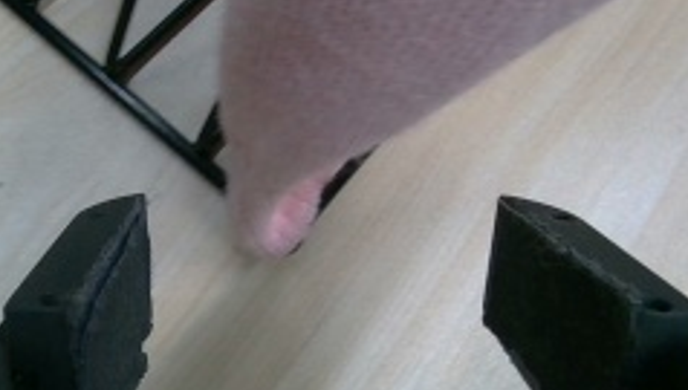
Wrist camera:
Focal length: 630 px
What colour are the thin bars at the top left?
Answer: The thin bars are black.
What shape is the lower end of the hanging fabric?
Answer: Tapered to a rounded point
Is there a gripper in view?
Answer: Yes, its two jaws are visible.
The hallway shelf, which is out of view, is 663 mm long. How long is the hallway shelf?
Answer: The hallway shelf is 663 mm long.
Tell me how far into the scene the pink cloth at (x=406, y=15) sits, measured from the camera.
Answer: approx. 7.6 cm
